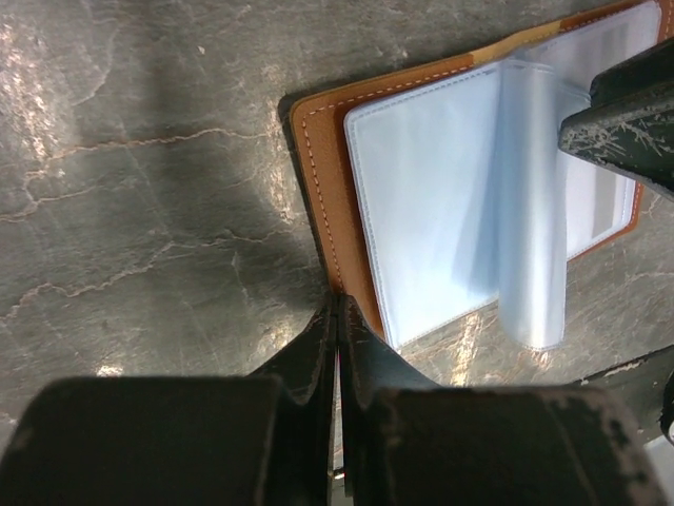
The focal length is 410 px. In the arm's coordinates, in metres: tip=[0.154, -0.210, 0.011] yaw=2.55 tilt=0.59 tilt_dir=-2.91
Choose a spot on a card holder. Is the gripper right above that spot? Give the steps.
Card holder: pixel (476, 211)
Where the gripper would land: (333, 302)
Error right in the image ≈ 0.054 m
Error up in the image ≈ 0.031 m
Image right, in the arm's axes = (cos(yaw), sin(yaw)) = (cos(2.55), sin(2.55)) = (-0.830, 0.558)
Image up, in the arm's axes = (-sin(yaw), cos(yaw)) = (-0.558, -0.830)
Move = error right × image right + error up × image up = 0.054 × (-0.830, 0.558) + 0.031 × (-0.558, -0.830) = (-0.062, 0.004) m
Goal = tip + move = (0.154, -0.210) + (-0.062, 0.004) = (0.092, -0.206) m
Distance to move = √((-0.062)² + 0.004²) = 0.062 m
Lined up (within 0.02 m)? 0.062 ≥ 0.02, so no
